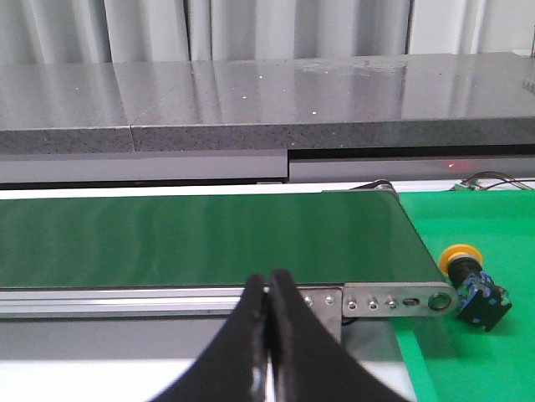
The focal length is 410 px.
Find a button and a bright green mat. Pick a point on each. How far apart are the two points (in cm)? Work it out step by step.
Button: pixel (471, 284), depth ≈ 34.3 cm
Bright green mat: pixel (492, 351), depth ≈ 32.3 cm
Difference in the image plane ≈ 4.8 cm
Depth difference = 34.3 - 32.3 = 2.0 cm
Straight-line distance = √(difference in the image plane² + depth difference²) = √(4.8² + 2.0²) = 5.2 cm
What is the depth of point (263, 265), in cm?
32.8
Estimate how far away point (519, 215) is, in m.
0.50
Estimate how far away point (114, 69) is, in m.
1.01
